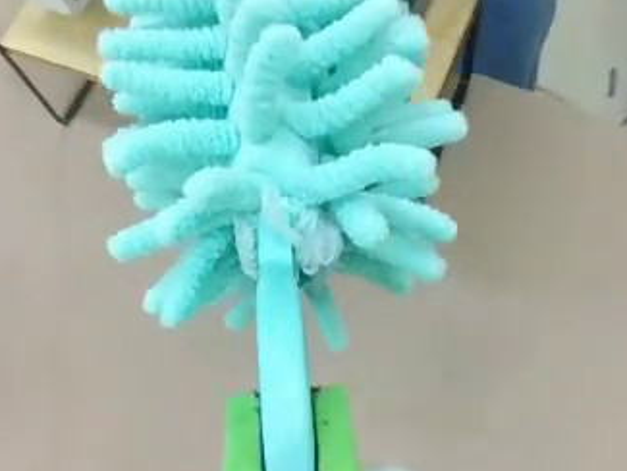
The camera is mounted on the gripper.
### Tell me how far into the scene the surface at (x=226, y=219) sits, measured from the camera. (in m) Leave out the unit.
0.143

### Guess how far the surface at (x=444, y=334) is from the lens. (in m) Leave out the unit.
0.634

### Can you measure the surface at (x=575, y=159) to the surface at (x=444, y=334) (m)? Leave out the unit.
0.216

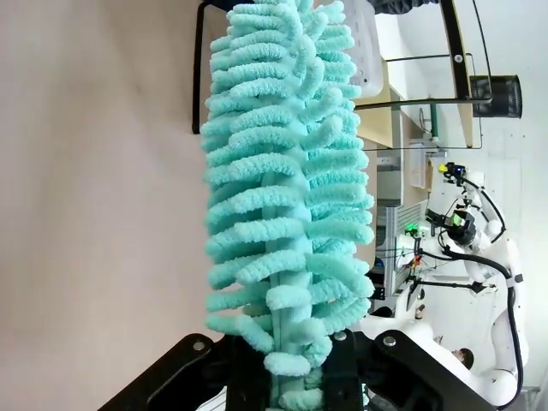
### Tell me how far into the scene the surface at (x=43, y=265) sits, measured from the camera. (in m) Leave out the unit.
0.254

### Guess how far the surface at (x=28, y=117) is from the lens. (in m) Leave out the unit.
0.230

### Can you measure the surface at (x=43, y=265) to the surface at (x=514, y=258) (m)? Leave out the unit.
1.085

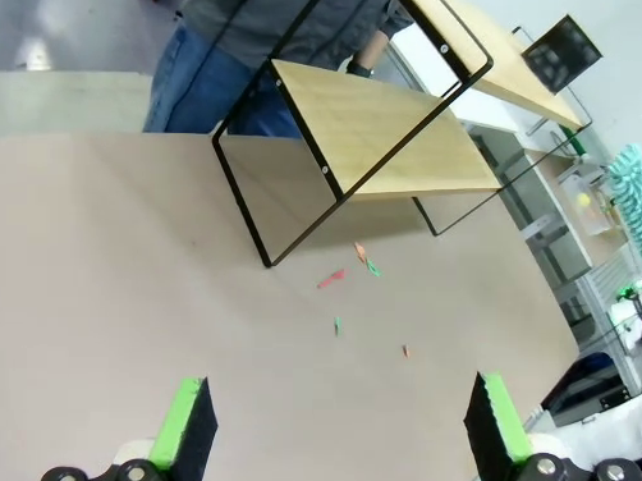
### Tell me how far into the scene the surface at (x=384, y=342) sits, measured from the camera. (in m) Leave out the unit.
0.645

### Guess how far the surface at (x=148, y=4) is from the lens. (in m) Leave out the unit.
2.208

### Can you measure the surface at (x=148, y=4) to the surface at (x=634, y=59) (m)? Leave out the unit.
3.850

